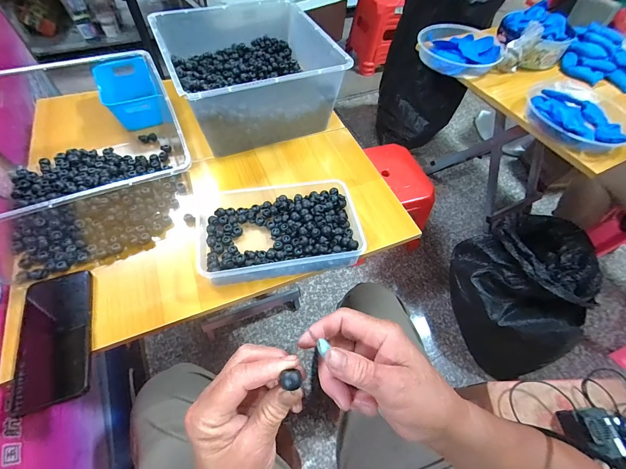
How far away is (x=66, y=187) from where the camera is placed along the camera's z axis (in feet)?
1.513

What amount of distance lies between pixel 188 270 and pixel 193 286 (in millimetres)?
28

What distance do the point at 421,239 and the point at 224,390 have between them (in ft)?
3.306

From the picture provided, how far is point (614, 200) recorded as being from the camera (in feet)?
2.559

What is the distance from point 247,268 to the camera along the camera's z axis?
408 mm

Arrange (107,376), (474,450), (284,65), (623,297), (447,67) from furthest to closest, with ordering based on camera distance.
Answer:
(623,297) → (447,67) → (284,65) → (107,376) → (474,450)

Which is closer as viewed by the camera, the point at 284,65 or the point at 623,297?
the point at 284,65

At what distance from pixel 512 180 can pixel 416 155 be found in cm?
43.1

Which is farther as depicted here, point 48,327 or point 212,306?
point 48,327

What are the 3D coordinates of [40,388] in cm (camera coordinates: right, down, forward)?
(-38.4, 21.7, 41.0)

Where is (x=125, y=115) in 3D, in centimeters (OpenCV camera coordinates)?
(-35.6, -22.6, 55.3)

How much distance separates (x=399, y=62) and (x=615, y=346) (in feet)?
4.191

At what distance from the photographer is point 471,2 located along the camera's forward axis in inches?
35.78

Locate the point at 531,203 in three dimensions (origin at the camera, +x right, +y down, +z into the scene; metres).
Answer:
(0.893, -0.126, 1.191)

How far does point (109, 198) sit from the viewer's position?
0.452 metres

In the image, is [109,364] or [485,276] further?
[485,276]

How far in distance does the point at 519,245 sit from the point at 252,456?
0.839 m

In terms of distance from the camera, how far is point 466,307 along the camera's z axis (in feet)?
2.752

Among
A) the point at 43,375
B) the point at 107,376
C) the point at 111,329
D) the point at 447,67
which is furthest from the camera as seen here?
the point at 447,67

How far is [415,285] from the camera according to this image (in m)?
0.983

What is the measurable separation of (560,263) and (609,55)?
2.033 ft

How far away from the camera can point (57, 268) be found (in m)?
0.405

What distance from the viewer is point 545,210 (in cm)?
122.2
